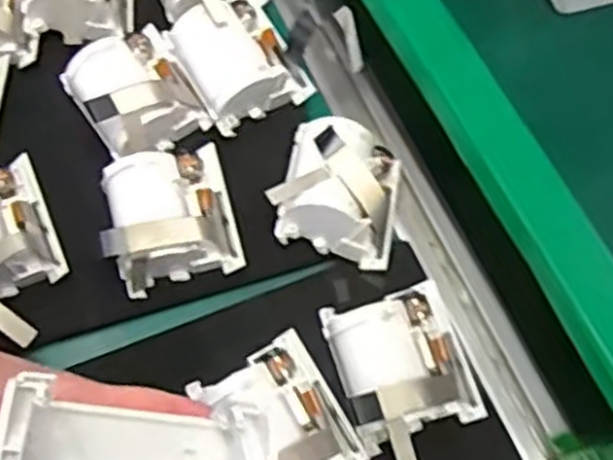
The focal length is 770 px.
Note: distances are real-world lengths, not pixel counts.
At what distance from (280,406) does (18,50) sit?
0.912 ft

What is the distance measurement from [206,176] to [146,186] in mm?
40

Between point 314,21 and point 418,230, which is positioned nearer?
point 314,21

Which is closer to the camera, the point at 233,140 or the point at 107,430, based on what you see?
the point at 107,430

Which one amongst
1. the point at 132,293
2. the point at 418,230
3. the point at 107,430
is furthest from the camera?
the point at 418,230

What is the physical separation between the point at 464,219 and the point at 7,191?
0.33m

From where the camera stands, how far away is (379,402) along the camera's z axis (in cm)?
38.4

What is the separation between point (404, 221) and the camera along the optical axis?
1.599ft

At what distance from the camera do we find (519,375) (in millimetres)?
501

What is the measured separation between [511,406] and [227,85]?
0.26 metres

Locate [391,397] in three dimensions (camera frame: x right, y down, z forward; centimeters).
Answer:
(4.2, 8.3, 38.9)

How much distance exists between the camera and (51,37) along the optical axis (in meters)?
0.48

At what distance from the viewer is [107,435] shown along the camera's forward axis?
295 millimetres

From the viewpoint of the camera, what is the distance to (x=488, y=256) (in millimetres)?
582

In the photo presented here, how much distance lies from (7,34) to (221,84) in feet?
0.46

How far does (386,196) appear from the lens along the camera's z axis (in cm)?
46.0

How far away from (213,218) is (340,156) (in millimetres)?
80

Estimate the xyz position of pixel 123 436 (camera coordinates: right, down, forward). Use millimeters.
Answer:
(-72, 82, 297)

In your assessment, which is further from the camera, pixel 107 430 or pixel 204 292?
pixel 204 292

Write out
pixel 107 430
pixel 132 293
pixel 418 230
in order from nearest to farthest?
pixel 107 430
pixel 132 293
pixel 418 230

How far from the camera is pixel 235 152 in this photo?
1.559ft

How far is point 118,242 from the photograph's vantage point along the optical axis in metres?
0.41

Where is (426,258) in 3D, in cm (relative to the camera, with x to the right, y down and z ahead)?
(7.4, 1.7, 48.6)
